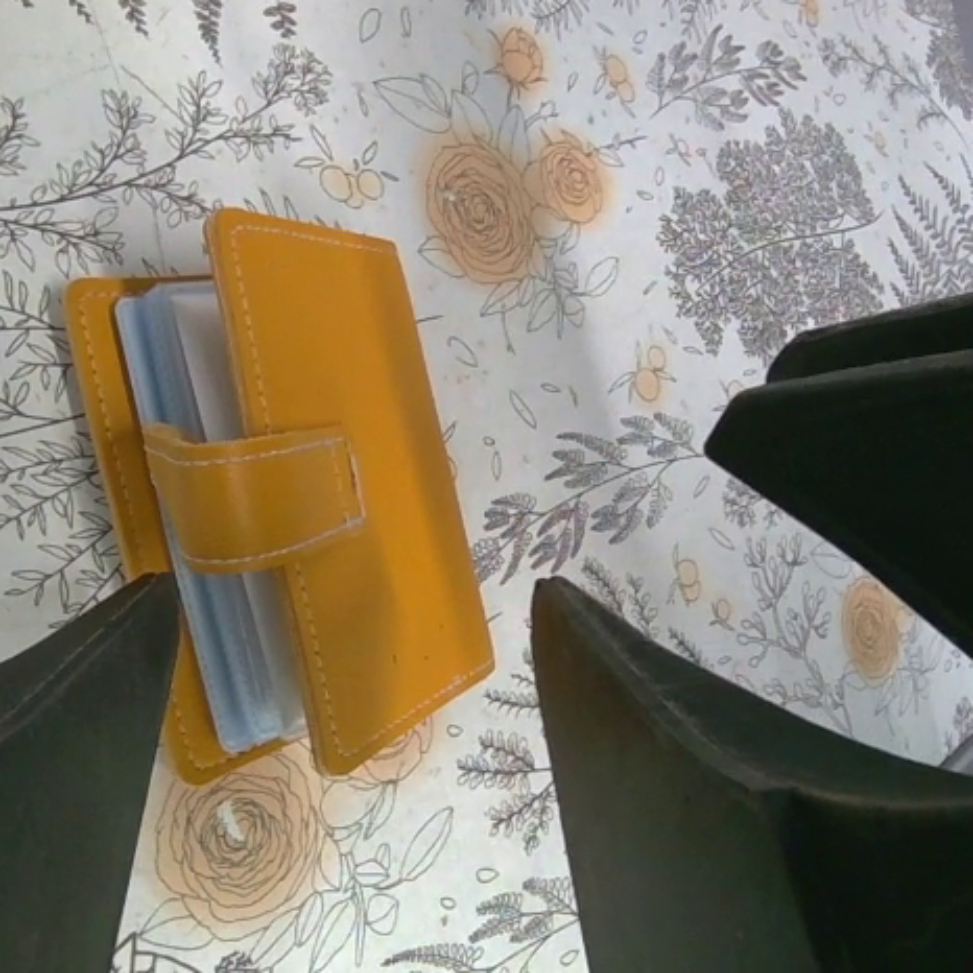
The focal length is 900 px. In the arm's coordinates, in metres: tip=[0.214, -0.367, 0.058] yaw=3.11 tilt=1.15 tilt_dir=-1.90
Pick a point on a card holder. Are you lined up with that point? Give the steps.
Card holder: pixel (312, 502)
Where the gripper would land if lowered straight down: (308, 598)
Error right in the picture ≈ -0.004 m
Error up in the picture ≈ 0.016 m
Picture right, in the arm's axes = (cos(yaw), sin(yaw)) = (cos(3.11), sin(3.11)) = (-1.000, 0.032)
Picture up, in the arm's axes = (-sin(yaw), cos(yaw)) = (-0.032, -1.000)
Move = error right * picture right + error up * picture up = -0.004 * (-1.000, 0.032) + 0.016 * (-0.032, -1.000) = (0.003, -0.016) m
Target = tip + move = (0.214, -0.367) + (0.003, -0.016) = (0.217, -0.383) m
Distance to move = sqrt(0.003^2 + (-0.016)^2) = 0.016 m
Lined up (within 0.02 m)? 0.016 < 0.02, so yes
